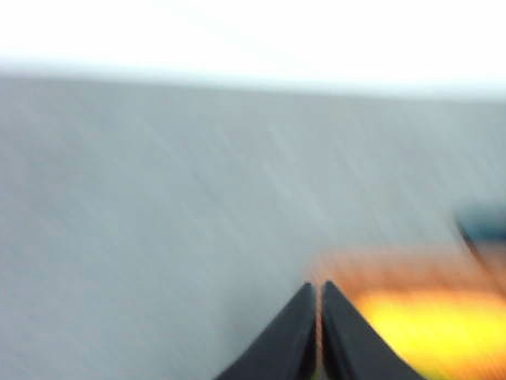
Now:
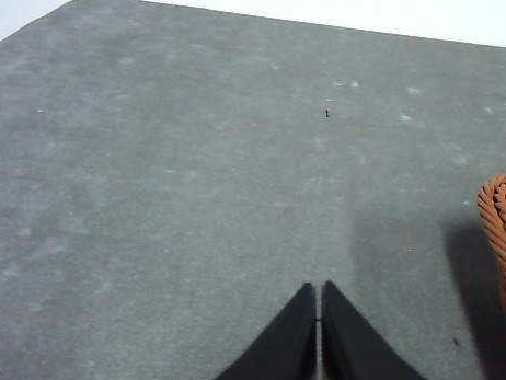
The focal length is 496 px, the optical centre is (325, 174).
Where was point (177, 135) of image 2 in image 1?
[68, 236]
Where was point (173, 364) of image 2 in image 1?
out of view
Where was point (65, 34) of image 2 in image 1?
out of view
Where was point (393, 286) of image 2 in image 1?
hidden
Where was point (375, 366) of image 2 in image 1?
on the gripper
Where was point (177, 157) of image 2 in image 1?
[68, 262]
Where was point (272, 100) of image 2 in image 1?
[160, 182]
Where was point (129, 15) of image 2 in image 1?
[15, 94]
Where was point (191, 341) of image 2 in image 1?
out of view
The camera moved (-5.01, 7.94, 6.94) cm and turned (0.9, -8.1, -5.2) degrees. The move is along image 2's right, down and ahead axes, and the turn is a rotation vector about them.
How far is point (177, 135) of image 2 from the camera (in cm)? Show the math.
In image 1: (68, 236)
Lens distortion: small
Without the rotation = (68, 236) rotated by (-0.9, 8.1, 5.2) degrees = (146, 221)
Disparity in y = 221 - 135 = 86 px
Pixels from centre = 221 - 174 = 47 px
Depth = (focal length × move down - pixels from centre × move ahead) / disparity = (496 × 7.94 - 47 × 6.94) / 86 = (3938.24 - 326.18) / 86 = 3612.06 / 86 = 42.0 cm
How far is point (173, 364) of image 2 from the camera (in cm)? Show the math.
In image 1: out of view, so can't triangulate
Depth ≈ 24.0 cm
